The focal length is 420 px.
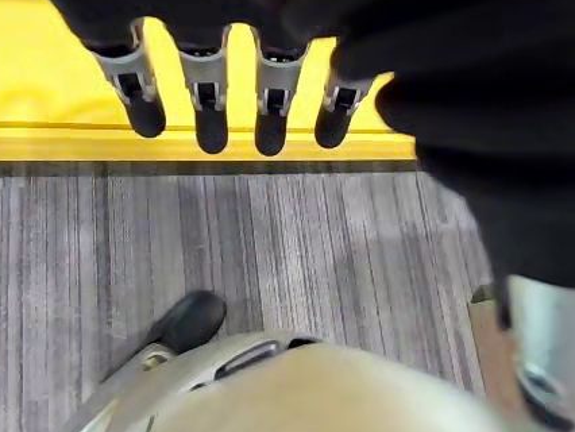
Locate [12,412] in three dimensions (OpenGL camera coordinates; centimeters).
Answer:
(-31.4, -22.5, -45.5)

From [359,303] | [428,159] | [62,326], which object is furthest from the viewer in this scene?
[359,303]

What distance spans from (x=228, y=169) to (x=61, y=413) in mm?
373

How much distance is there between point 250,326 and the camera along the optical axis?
1.805 ft

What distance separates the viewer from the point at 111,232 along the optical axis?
1.743ft

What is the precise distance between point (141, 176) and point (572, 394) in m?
0.540

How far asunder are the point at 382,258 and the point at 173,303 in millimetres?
309

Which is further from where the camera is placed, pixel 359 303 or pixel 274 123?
pixel 359 303

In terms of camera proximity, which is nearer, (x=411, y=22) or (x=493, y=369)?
(x=411, y=22)

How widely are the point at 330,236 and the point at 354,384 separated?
1.486 feet

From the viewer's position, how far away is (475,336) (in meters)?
0.656

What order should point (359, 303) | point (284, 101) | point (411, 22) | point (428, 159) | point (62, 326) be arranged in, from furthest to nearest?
point (359, 303) > point (62, 326) > point (284, 101) > point (428, 159) > point (411, 22)

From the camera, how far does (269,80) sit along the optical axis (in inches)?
5.77

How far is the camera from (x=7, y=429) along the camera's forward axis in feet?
1.479

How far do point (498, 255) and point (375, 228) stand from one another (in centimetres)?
56.2

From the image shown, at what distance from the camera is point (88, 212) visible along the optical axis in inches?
20.81

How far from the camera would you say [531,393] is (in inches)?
4.06

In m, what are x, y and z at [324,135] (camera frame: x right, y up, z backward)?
(0.015, 0.033, -0.173)

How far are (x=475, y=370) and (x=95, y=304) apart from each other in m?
0.548

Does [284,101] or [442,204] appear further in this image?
[442,204]

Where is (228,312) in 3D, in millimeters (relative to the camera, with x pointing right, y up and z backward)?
(-79, -128, -550)

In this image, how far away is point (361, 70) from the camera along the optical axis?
0.258 ft

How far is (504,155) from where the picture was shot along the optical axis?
74mm
